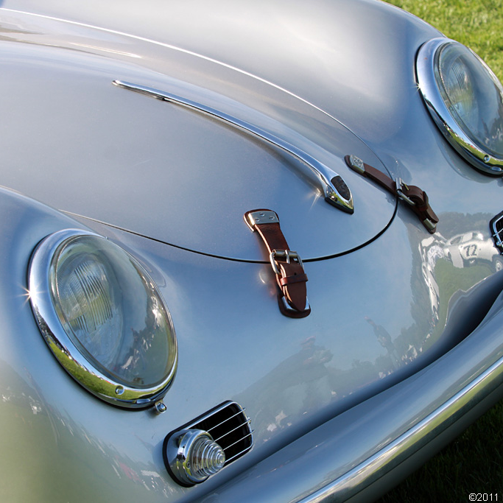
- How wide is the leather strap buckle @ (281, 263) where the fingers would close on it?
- Roughly 3.4 centimeters
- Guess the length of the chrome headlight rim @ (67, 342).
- Roughly 17.7 centimeters
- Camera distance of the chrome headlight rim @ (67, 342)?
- Roughly 96.0 centimeters
